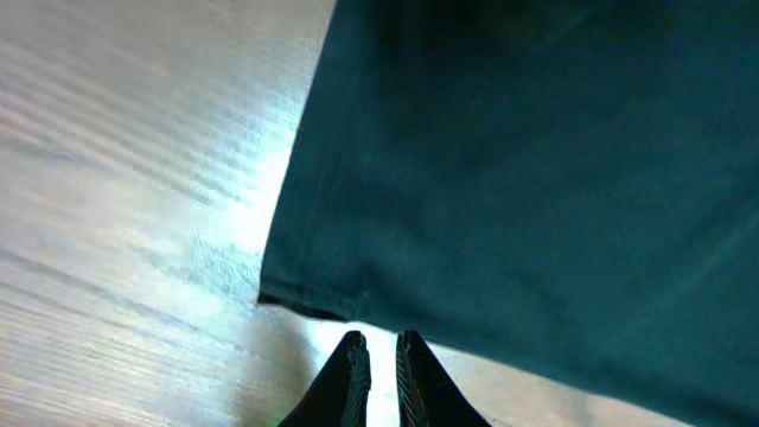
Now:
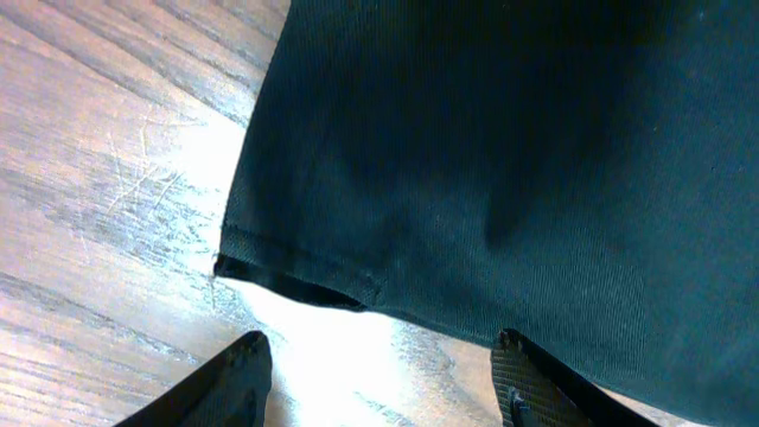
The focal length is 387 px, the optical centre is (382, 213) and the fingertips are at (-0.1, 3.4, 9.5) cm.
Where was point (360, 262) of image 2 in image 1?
[343, 294]
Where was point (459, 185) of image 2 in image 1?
[407, 243]
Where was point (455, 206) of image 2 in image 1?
[405, 257]
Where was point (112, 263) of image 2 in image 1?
[198, 297]
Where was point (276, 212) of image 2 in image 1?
[291, 267]
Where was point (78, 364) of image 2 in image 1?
[180, 355]
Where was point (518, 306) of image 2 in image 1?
[449, 317]
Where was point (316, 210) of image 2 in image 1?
[314, 265]
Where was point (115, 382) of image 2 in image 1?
[201, 365]
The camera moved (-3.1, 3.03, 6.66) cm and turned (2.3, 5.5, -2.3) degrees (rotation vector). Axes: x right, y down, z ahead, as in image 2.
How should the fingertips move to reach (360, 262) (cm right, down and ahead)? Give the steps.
In image 1: (343, 294)
Lens distortion: small
With the camera's turn undone = (343, 294) rotated by (-2.3, -5.5, 2.3) degrees = (301, 309)
Parallax in x = 301 - 360 = -59 px
Pixels from centre = 301 - 382 = -81 px
Depth = (focal length * move right - pixels from centre * move ahead) / parallax = (387 * (-3.1) - (-81) * 6.66) / (-59) = (-1199.7 - (-539.46)) / (-59) = -660.24 / (-59) = 11.2 cm
Right of the camera = (x - centre x) * depth / focal length = (360 - 382) * 11.2 / 387 = -0.6 cm
Down from the camera = (y - centre y) * depth / focal length = (262 - 213) * 11.2 / 387 = 1.4 cm
From the fingertips = (right, down, depth) - fingertips = (-0.6, 1.4, 11.2) - (-0.1, 3.4, 9.5) = (-0.5, -2.0, 1.7) cm
Between the fingers? no
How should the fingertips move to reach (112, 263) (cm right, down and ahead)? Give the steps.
In image 1: (198, 297)
Lens distortion: small
With the camera's turn undone = (198, 297) rotated by (-2.3, -5.5, 2.3) degrees = (144, 310)
Parallax in y = 310 - 263 = 47 px
Pixels from centre = 310 - 213 = 97 px
Depth = (focal length * move down - pixels from centre * move ahead) / parallax = (387 * 3.03 - 97 * 6.66) / 47 = (1172.61 - 646.02) / 47 = 526.59 / 47 = 11.2 cm
Right of the camera: about -8.0 cm
Down from the camera: about 1.5 cm
From the fingertips = (right, down, depth) - fingertips = (-8.0, 1.5, 11.2) - (-0.1, 3.4, 9.5) = (-7.9, -1.9, 1.7) cm
Between the fingers? no
